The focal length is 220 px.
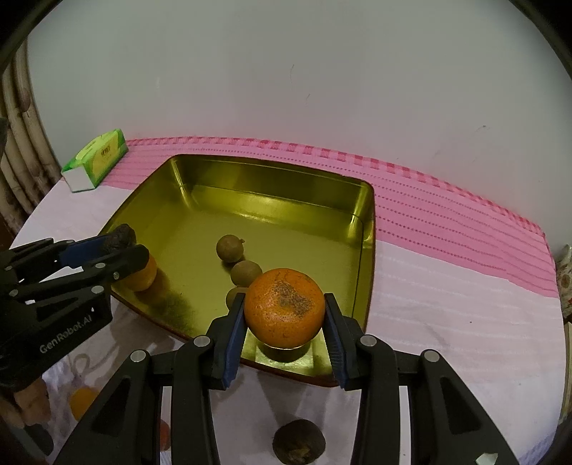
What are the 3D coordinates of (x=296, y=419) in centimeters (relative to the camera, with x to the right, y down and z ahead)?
(0.8, 12.3, 11.5)

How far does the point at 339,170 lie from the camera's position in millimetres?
285

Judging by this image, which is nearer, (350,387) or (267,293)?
(350,387)

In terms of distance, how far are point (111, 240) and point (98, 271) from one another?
0.045 metres

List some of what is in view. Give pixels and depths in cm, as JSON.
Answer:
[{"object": "worktop", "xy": [447, 303], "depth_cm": 16.4}, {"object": "orange", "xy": [284, 309], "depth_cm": 9.2}]

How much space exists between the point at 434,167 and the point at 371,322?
0.269 m

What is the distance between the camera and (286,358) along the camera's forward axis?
5.66 inches

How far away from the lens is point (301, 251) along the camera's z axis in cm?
20.4

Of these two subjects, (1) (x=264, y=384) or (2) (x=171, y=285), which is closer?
(1) (x=264, y=384)

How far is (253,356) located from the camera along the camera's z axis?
14.5 cm

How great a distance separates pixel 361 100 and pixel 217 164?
0.210m

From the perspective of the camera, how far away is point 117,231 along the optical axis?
0.409ft

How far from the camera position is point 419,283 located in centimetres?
18.0

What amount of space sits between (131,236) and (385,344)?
0.166m

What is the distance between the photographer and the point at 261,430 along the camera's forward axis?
10.9 centimetres

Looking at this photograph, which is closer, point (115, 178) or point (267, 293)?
point (267, 293)

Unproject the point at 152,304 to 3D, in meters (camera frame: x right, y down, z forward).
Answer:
(-0.118, 0.056, 0.165)

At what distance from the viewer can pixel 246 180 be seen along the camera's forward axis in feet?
0.788
